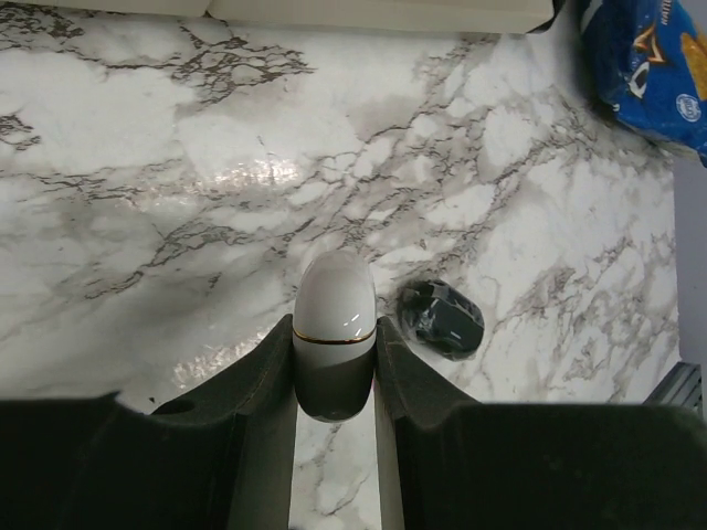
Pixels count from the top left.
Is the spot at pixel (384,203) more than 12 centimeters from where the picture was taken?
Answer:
Yes
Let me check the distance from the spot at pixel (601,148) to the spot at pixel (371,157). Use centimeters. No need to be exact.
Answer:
That's roughly 31 centimeters.
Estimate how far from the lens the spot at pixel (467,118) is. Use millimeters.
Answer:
It's 292 millimeters away.
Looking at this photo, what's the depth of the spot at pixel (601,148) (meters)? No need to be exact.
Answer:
It's 0.43 meters away.
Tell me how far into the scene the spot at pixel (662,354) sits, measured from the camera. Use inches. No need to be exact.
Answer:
22 inches or so.
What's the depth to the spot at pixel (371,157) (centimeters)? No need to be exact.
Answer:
24 centimeters or so.
